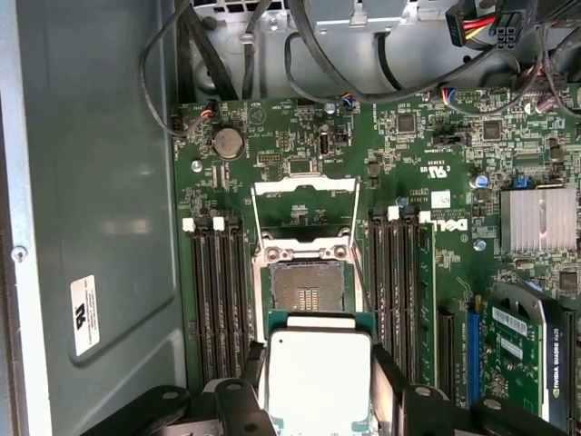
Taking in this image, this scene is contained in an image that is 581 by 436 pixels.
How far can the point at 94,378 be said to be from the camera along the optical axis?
15.3cm

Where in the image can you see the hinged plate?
(305,184)

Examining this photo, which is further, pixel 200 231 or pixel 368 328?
pixel 200 231

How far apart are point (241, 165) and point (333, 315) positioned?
0.138m

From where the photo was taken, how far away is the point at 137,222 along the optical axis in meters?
0.200

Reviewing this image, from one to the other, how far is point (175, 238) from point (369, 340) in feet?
0.525

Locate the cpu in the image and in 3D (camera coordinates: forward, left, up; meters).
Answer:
(319,381), at (0.147, -0.012, -0.064)

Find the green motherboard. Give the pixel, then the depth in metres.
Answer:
(273, 135), 0.251 metres

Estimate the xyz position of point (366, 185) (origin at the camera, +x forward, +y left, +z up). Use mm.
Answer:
(251, -54, 27)

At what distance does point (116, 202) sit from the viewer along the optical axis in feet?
0.585

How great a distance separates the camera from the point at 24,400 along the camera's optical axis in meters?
0.109

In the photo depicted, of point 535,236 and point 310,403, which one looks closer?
point 310,403

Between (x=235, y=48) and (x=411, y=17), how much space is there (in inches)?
5.08

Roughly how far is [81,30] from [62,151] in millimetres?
57

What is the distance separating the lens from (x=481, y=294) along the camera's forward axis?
25.3cm

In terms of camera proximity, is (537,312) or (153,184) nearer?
(537,312)

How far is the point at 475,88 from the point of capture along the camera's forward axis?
255 mm

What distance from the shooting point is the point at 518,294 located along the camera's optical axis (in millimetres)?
204

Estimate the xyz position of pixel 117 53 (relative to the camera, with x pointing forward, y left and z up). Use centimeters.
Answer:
(18.5, 8.9, 8.9)

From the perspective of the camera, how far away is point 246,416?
0.091 meters

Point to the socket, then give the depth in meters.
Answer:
(309, 286), 0.254 meters
